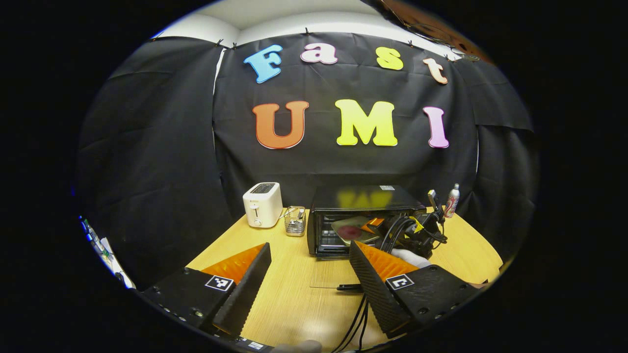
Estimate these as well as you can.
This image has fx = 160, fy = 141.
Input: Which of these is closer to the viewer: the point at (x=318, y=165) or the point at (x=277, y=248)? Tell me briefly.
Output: Going with the point at (x=277, y=248).
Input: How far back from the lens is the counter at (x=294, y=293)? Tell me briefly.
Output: 27.3 centimeters, roughly.
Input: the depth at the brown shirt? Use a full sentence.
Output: I don't see the brown shirt anywhere in the frame.
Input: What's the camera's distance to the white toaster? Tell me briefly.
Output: Around 53.3 centimeters.
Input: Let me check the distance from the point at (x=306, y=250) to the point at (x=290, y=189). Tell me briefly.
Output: The distance is about 41.4 centimeters.
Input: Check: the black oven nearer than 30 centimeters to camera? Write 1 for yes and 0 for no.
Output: 0
